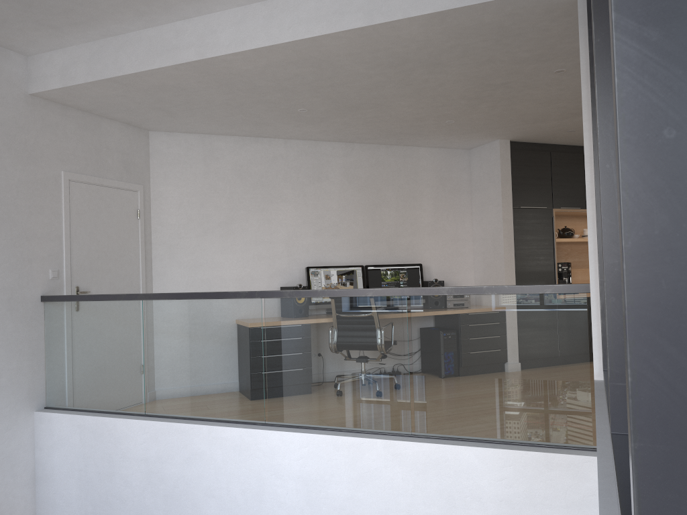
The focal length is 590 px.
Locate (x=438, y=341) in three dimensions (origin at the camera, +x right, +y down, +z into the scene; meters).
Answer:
(0.56, 0.50, 3.53)

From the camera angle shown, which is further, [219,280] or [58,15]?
[219,280]

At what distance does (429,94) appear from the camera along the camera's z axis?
5.07 metres

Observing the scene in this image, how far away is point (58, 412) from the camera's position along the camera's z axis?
4.60m

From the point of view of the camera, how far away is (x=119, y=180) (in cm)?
559

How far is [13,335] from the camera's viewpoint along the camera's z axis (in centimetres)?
451

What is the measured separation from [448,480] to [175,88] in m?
3.49

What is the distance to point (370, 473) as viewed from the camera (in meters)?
3.58

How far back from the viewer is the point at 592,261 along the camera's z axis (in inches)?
123

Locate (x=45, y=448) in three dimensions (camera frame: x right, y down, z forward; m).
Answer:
(-2.30, 1.47, 4.59)

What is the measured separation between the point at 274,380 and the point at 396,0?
2.51m

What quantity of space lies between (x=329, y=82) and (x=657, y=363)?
13.8 ft

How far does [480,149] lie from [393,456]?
4.71m

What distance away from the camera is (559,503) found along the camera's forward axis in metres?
3.17

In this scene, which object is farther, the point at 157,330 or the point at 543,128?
the point at 543,128

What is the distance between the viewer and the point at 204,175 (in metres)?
6.20

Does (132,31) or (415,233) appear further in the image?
(415,233)

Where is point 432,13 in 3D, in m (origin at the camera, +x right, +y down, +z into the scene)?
(0.52, -1.43, 3.47)

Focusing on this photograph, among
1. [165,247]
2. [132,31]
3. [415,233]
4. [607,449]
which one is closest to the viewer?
[607,449]

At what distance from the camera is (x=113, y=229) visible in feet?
18.0

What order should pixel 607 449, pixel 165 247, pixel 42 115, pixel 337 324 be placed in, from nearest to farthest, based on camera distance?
pixel 607 449, pixel 337 324, pixel 42 115, pixel 165 247

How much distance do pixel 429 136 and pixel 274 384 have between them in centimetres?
377

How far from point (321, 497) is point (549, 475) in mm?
1379
